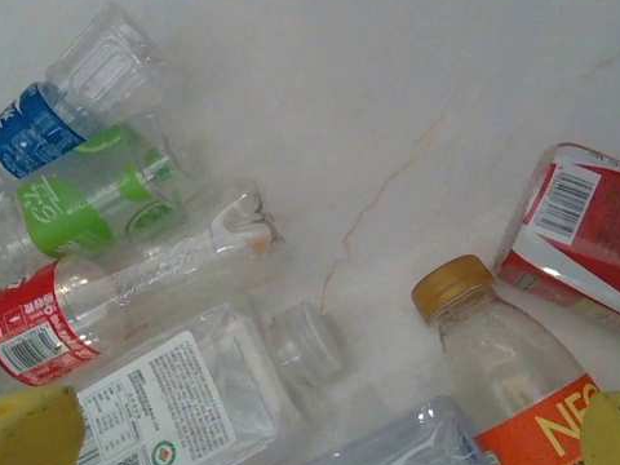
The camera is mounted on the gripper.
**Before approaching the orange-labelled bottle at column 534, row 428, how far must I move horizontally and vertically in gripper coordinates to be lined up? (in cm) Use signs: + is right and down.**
8.3, 9.1

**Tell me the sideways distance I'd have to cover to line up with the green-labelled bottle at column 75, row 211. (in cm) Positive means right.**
-14.2

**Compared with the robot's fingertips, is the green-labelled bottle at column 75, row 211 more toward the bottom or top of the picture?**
top

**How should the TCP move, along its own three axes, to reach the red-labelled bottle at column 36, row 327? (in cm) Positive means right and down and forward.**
-15.3, 9.0, 14.2

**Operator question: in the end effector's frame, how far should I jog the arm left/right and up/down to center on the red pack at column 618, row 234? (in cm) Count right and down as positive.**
12.0, 2.3

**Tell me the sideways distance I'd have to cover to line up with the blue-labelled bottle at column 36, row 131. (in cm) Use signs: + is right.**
-17.6

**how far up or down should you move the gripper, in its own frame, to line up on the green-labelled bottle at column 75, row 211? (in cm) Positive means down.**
4.4

